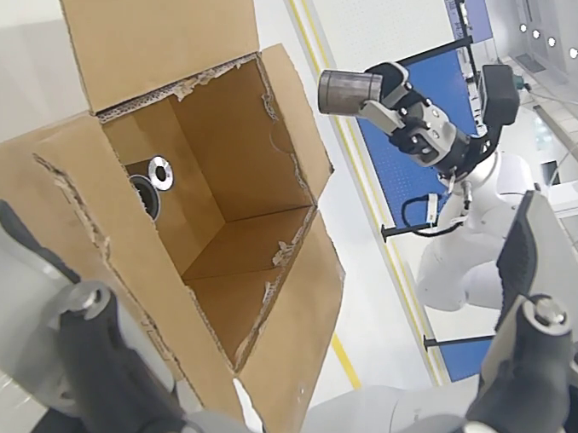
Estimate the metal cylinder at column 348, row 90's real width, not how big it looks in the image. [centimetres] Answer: Around 6.9cm, I'd say.
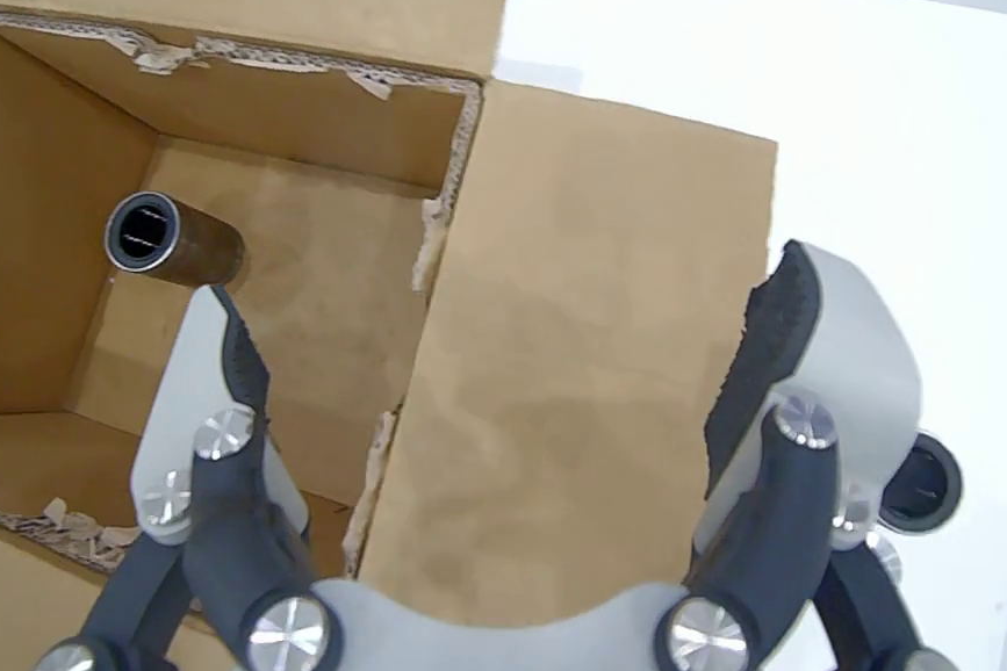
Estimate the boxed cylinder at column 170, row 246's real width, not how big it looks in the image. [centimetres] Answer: Around 4.8cm, I'd say.
